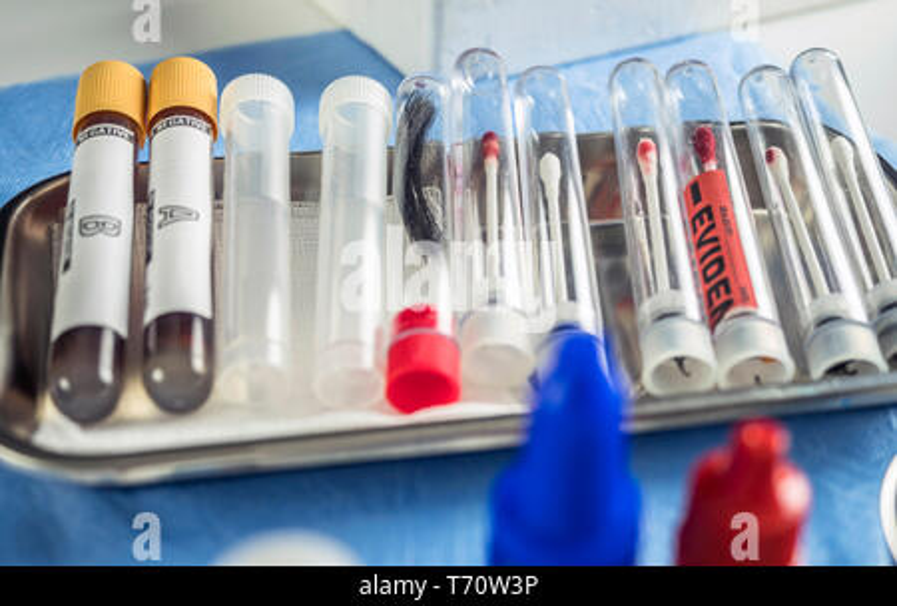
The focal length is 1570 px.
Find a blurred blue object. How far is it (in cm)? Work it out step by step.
Location: (569, 471)
Edge pixels: (559, 563), (587, 333)
Size in the image = sqrt((587 - 559)^2 + (563 - 333)^2) = 232 px
Actual size: about 4.0 cm
Depth = focal length * actual size / size in the image = 1570 * 4.0 / 232 = 27.1 cm
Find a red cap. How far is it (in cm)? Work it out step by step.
Location: (746, 503)
Edge pixels: (716, 565), (780, 425)
Size in the image = sqrt((780 - 716)^2 + (565 - 425)^2) = 154 px
Actual size: about 2.8 cm
Depth = focal length * actual size / size in the image = 1570 * 2.8 / 154 = 28.5 cm
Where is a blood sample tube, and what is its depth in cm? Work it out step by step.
Location: (96, 242)
Edge pixels: (80, 421), (112, 62)
Size in the image = sqrt((112 - 80)^2 + (421 - 62)^2) = 360 px
Actual size: about 8.0 cm
Depth = focal length * actual size / size in the image = 1570 * 8.0 / 360 = 34.9 cm
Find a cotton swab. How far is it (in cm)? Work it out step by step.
Location: (654, 210)
Edge pixels: (644, 140), (662, 292)
Size in the image = sqrt((662 - 644)^2 + (292 - 140)^2) = 153 px
Actual size: about 3.7 cm
Depth = focal length * actual size / size in the image = 1570 * 3.7 / 153 = 38.0 cm
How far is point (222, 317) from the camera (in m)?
0.34
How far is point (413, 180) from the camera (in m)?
0.38
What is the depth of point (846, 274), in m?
0.36
